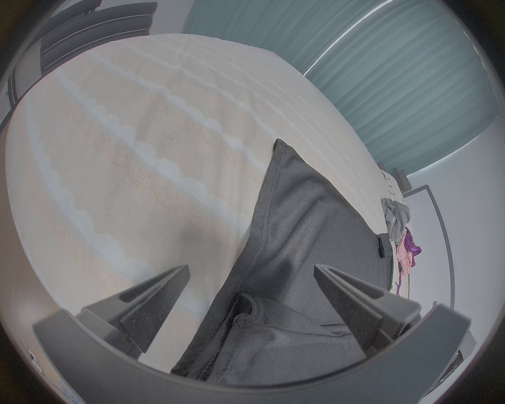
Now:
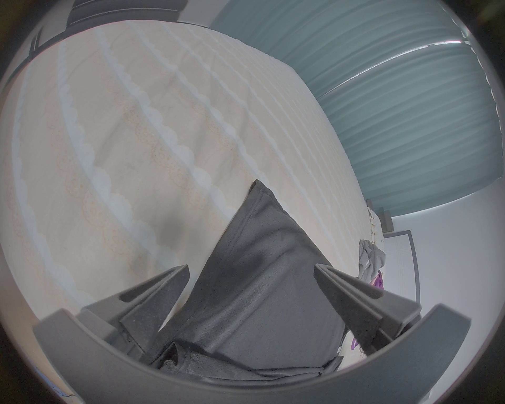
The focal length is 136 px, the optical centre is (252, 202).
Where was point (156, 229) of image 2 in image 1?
[205, 182]
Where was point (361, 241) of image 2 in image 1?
[383, 200]
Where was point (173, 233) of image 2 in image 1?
[221, 184]
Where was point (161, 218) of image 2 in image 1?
[207, 173]
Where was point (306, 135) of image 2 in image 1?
[305, 105]
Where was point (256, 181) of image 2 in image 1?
[277, 139]
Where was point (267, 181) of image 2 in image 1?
[285, 142]
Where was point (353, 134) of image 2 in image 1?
[349, 101]
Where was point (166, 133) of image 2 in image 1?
[192, 111]
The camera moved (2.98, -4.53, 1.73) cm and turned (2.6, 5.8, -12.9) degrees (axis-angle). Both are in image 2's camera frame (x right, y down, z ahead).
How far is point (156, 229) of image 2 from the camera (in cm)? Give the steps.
Match in image 1: (205, 182)
Lens distortion: too large to triangulate
Depth ≈ 9.8 cm
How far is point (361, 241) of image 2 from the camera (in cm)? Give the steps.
Match in image 1: (383, 200)
Lens distortion: too large to triangulate
Depth ≈ 55.6 cm
